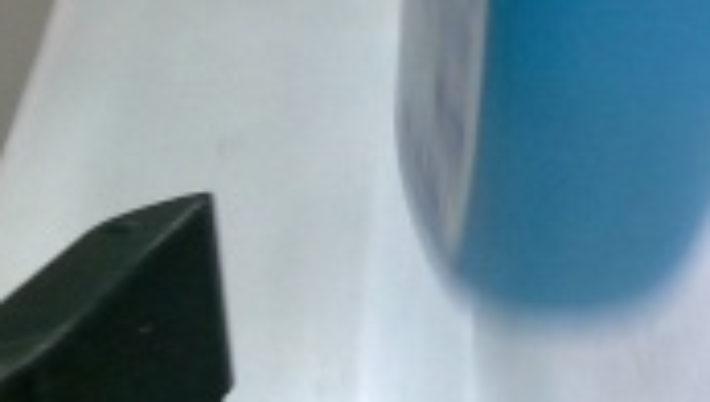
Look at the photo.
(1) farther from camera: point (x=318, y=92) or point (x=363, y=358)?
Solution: Point (x=318, y=92)
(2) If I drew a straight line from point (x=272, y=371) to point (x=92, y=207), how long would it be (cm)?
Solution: About 7.1cm
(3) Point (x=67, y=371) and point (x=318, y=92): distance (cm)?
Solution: About 20.6cm
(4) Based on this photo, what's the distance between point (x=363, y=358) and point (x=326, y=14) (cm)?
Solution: About 12.5cm
